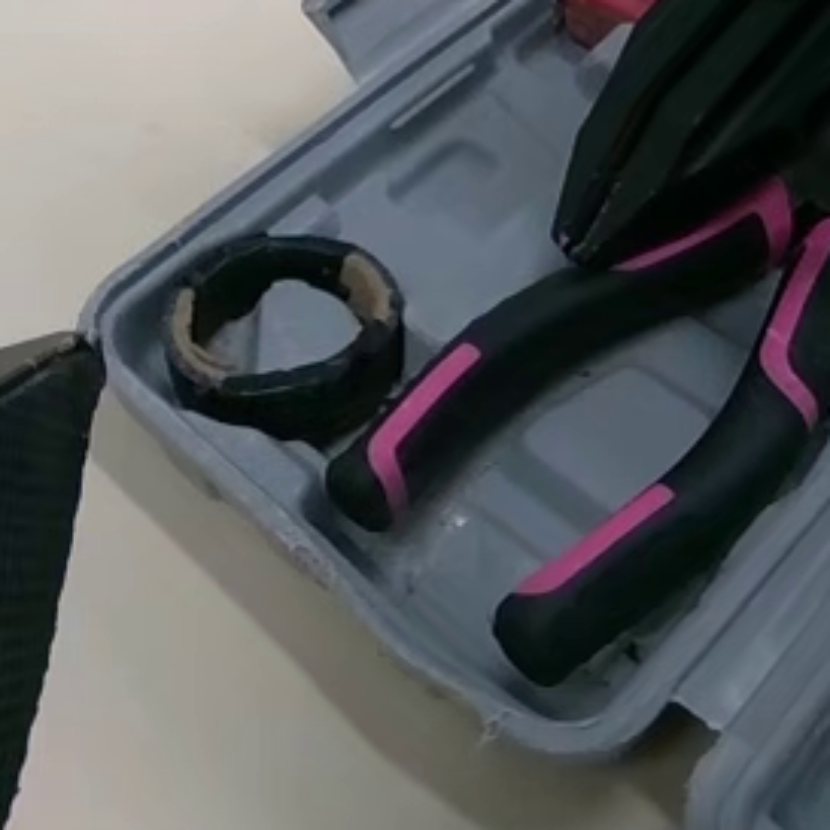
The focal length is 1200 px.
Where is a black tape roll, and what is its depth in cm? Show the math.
Pixel: (302, 402)
Edge pixels: (165, 332), (402, 344)
Span in pixels = sqrt((402 - 165)**2 + (344 - 332)**2) = 237 px
Real span ~ 4.2 cm
Depth = focal length * real span / span in pixels = 1200 * 4.2 / 237 = 21.3 cm
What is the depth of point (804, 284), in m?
0.20
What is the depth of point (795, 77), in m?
0.19
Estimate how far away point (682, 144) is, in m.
0.19
